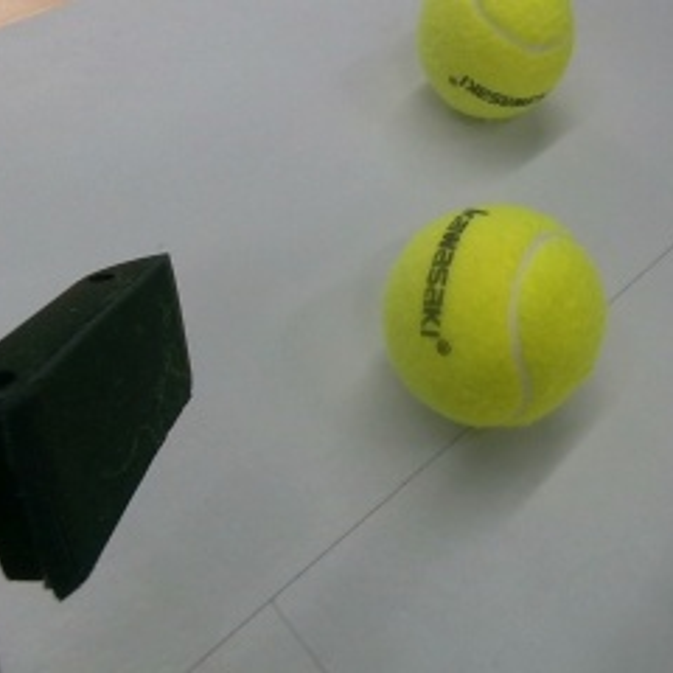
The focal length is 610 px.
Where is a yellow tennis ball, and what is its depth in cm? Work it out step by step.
Pixel: (492, 43)
Edge pixels: (422, 60), (567, 60)
Size in the image = 567 - 422 = 145 px
True size ≈ 5.9 cm
Distance = focal length * true size / size in the image = 610 * 5.9 / 145 = 24.8 cm
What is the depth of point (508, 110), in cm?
25.8
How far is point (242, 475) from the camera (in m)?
0.183
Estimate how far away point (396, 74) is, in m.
0.292
